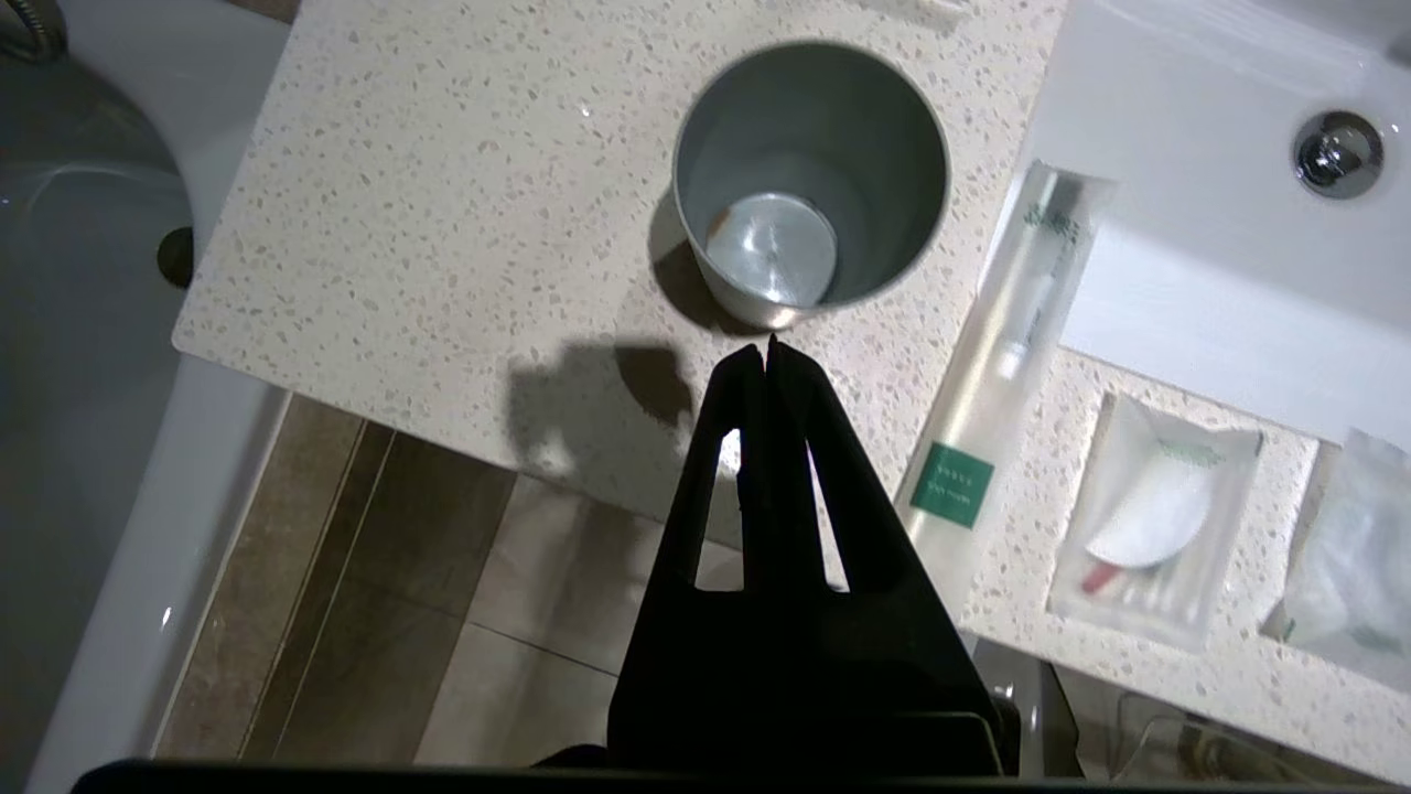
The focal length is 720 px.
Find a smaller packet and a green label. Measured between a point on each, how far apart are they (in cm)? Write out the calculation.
Smaller packet: at (1350, 564), depth ~ 29.9 cm
Green label: at (952, 485), depth ~ 29.5 cm
Offset in the image plane ~ 17.3 cm
Depth offset = 29.9 - 29.5 = 0.4 cm
Total distance = sqrt(offset in the image plane**2 + depth offset**2) = sqrt(17.3**2 + 0.4**2) = 17.3 cm
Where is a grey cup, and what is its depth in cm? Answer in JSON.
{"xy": [810, 183], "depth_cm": 28.9}
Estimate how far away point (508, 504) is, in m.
1.182
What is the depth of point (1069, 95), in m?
0.444
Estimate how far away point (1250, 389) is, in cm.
45.4
